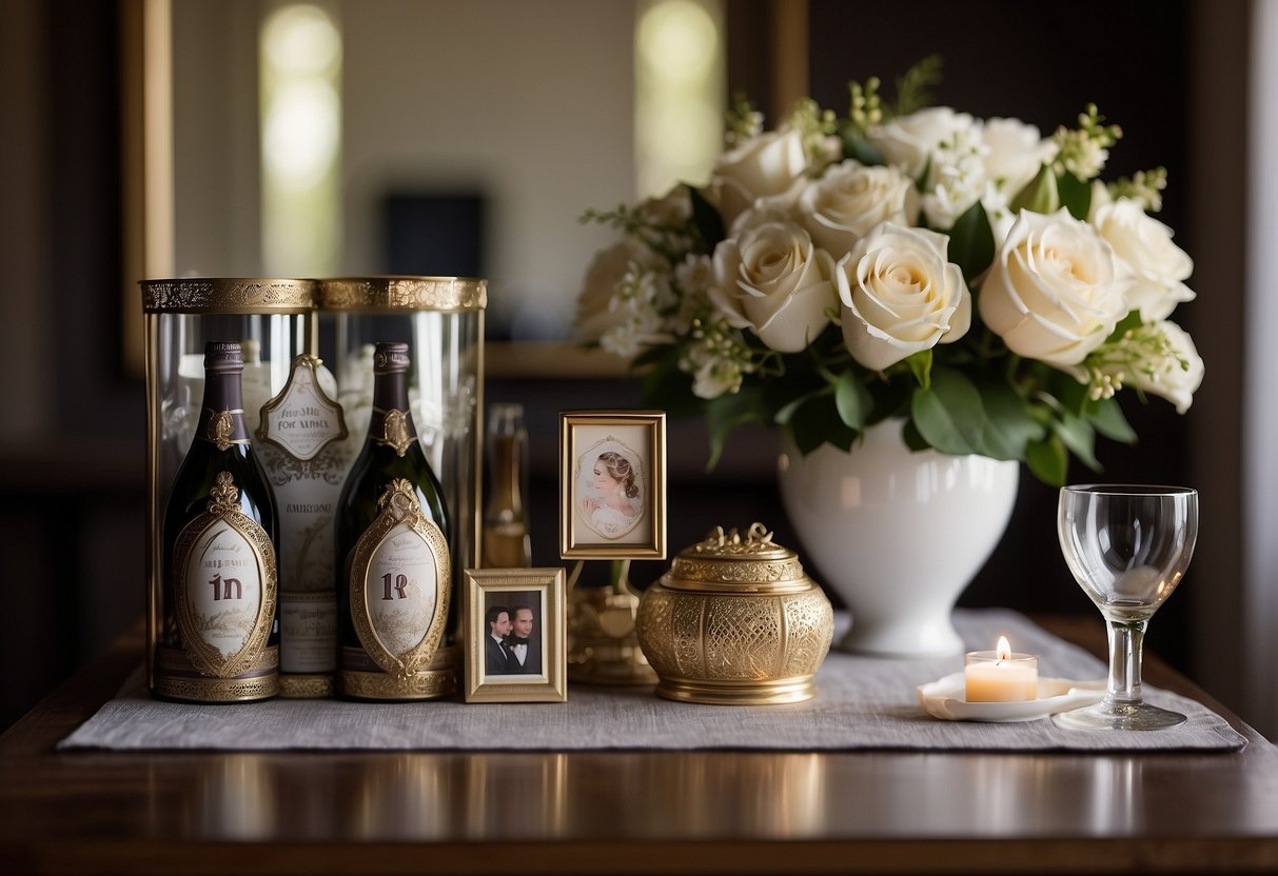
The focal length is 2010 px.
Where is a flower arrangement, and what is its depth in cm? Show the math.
Position in the image: (904, 283)
Opposite edges: (587, 274), (1190, 294)
Size in pixels = √((1190 - 587)² + (294 - 274)²) = 603 px
Real size ≈ 49.5 cm
Distance from the camera = focal length · real size / size in pixels = 2010 · 49.5 / 603 = 165.0 cm
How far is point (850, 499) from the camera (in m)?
1.70
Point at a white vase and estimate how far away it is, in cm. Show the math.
Position in the image: (898, 533)
Opposite edges: (831, 445), (961, 650)
Size in pixels = √((961 - 831)² + (650 - 445)²) = 243 px
Real size ≈ 20.5 cm
Distance from the camera = focal length · real size / size in pixels = 2010 · 20.5 / 243 = 169.6 cm
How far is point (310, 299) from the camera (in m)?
1.56
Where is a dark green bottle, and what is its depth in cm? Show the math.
Position in the image: (219, 556)
Opposite edges: (216, 701), (223, 343)
Size in pixels = √((223 - 216)² + (701 - 343)²) = 358 px
Real size ≈ 26.7 cm
Distance from the camera = focal length · real size / size in pixels = 2010 · 26.7 / 358 = 149.9 cm
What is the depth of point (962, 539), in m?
1.70
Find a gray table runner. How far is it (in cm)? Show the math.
Position in the image: (667, 725)
Opposite edges: (67, 743), (1204, 708)
Size in pixels = √((1204 - 67)² + (743 - 708)²) = 1138 px
Real size ≈ 83.0 cm
Distance from the camera = focal length · real size / size in pixels = 2010 · 83.0 / 1138 = 146.6 cm
